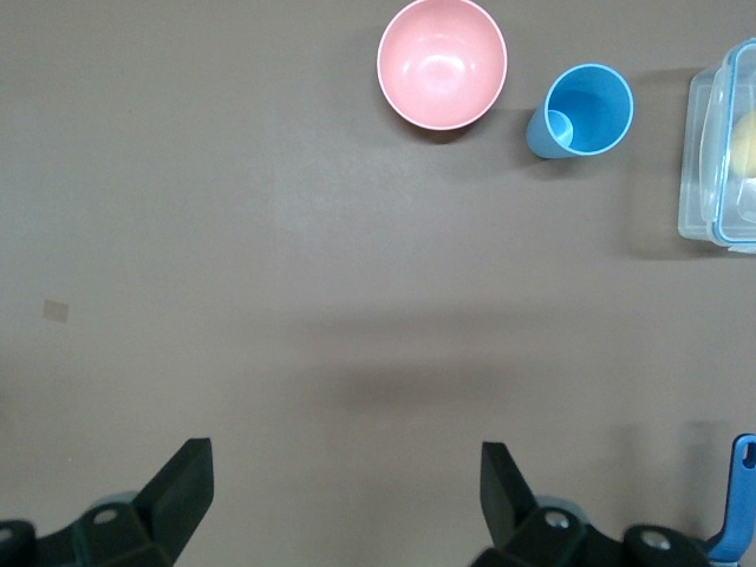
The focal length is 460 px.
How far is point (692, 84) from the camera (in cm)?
52.1
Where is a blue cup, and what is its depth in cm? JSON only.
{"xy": [584, 117], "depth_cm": 49.8}
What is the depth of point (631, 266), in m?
0.548
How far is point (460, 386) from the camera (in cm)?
56.7
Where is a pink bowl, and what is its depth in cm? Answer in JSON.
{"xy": [442, 52], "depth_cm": 50.9}
